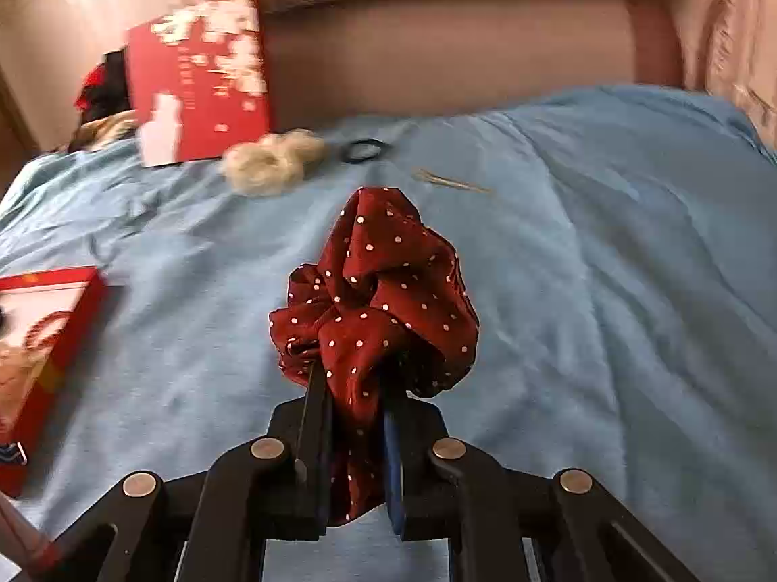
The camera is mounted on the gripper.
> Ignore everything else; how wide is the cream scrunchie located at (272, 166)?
12.0 cm.
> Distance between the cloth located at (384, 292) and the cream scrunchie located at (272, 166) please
39.2 cm.
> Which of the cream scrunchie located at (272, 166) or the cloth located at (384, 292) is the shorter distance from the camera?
The cloth.
